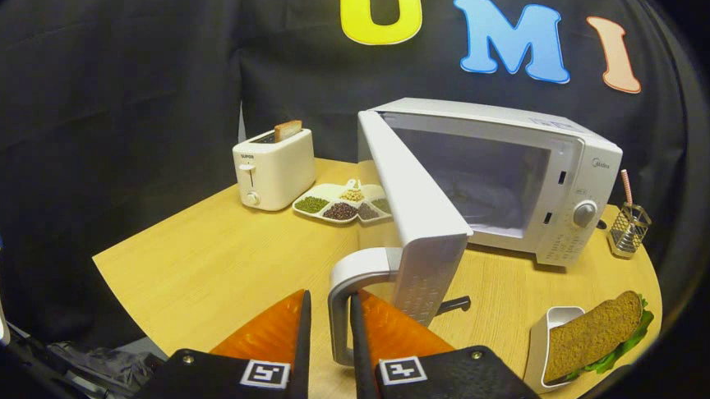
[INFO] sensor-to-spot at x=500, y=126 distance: 326 millimeters.
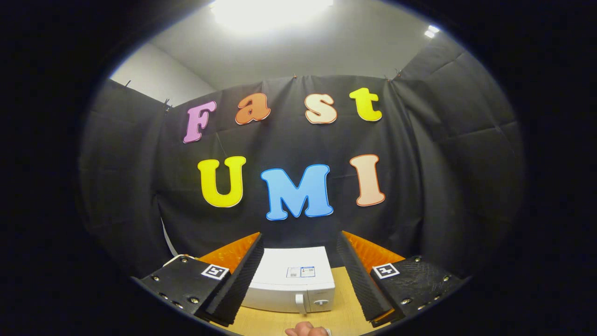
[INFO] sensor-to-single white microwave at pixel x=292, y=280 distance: 336 millimeters.
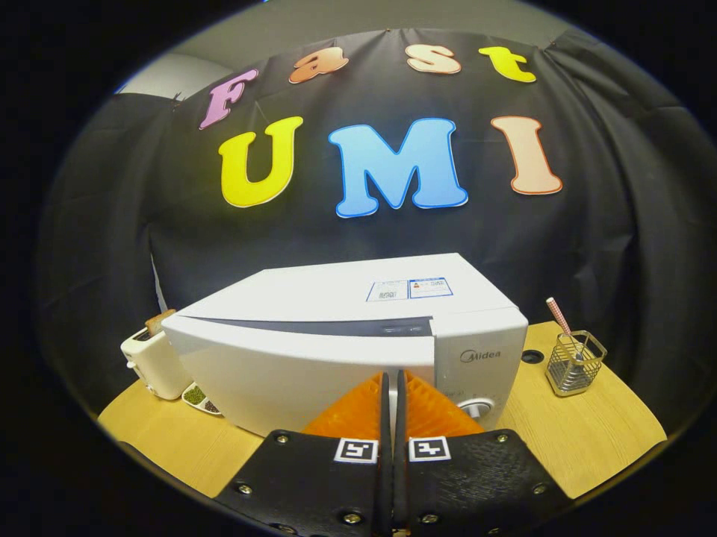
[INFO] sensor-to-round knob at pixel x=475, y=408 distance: 164 millimeters.
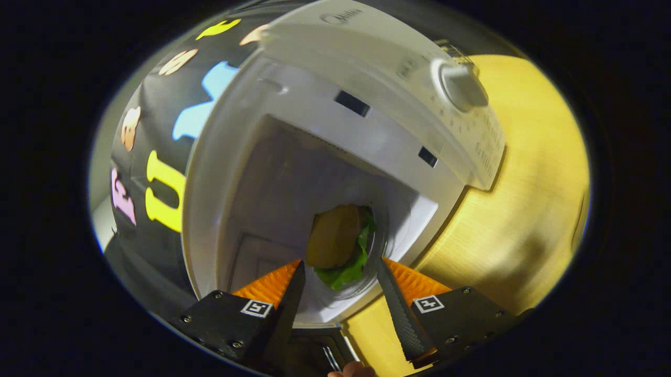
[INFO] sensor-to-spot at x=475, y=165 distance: 118 millimeters.
